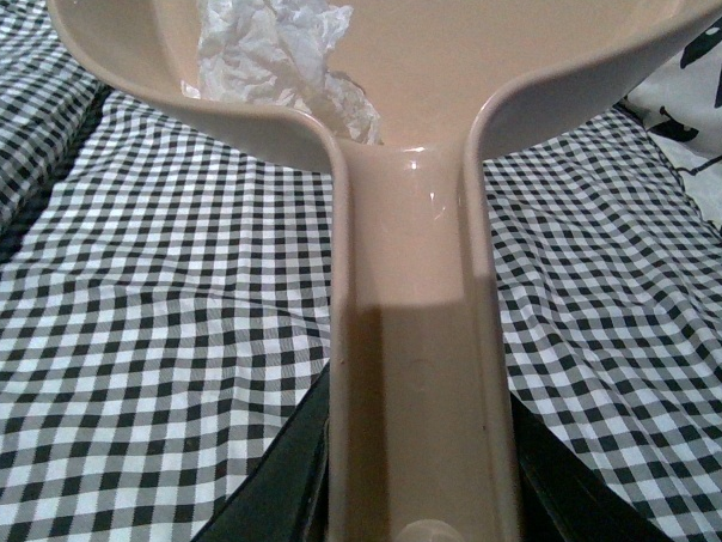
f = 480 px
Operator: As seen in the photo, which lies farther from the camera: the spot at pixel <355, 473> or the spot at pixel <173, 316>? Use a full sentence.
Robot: Of the spot at pixel <355, 473> and the spot at pixel <173, 316>, the camera is farther from the spot at pixel <173, 316>.
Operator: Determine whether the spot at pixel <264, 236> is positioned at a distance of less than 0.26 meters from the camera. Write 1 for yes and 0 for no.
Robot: 0
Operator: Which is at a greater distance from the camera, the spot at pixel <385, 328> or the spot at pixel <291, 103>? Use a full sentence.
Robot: Comparing the spot at pixel <291, 103> and the spot at pixel <385, 328>, the more distant object is the spot at pixel <291, 103>.
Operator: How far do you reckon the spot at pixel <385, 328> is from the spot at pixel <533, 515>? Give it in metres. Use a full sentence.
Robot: The estimated distance from the spot at pixel <533, 515> to the spot at pixel <385, 328> is 0.038 meters.
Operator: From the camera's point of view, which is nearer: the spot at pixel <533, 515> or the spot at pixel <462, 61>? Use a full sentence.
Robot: Looking at the spot at pixel <533, 515> and the spot at pixel <462, 61>, what sits nearer the lens is the spot at pixel <533, 515>.
